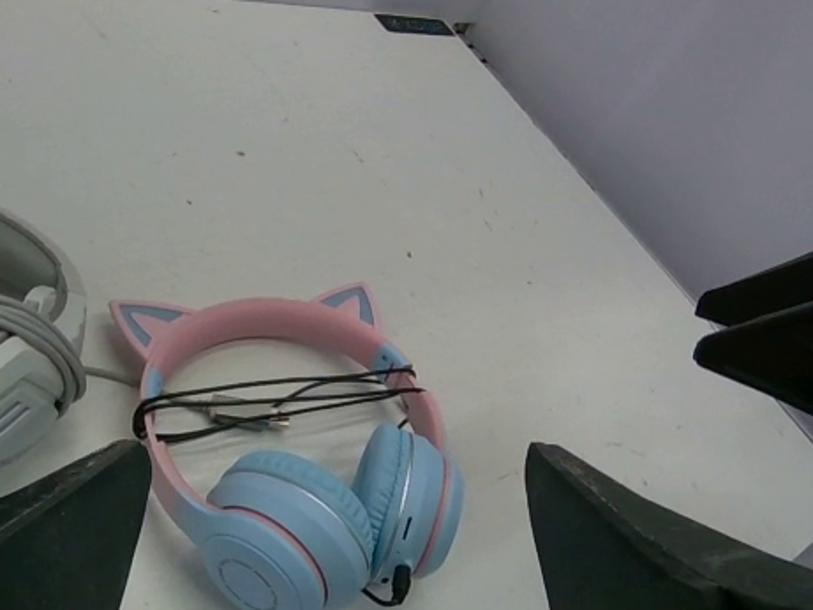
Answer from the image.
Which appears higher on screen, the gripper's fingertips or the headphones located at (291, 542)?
The gripper's fingertips.
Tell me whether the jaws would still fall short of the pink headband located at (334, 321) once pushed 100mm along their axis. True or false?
True.
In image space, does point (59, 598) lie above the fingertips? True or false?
False.
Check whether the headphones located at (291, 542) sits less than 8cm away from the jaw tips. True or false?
False.
